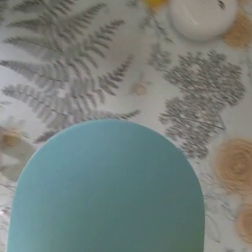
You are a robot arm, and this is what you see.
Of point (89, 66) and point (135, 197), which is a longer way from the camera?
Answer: Point (89, 66).
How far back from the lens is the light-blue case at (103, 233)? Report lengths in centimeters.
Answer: 6.6 centimeters.
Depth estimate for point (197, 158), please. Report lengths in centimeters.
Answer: 25.7 centimeters.
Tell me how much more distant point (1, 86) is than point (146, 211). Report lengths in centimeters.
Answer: 18.6 centimeters.
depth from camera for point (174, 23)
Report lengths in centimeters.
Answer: 27.3 centimeters.
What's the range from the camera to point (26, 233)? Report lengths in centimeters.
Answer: 6.6 centimeters.
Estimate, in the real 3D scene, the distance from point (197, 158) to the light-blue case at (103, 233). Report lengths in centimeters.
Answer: 19.9 centimeters.
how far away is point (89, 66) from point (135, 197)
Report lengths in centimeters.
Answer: 20.7 centimeters.
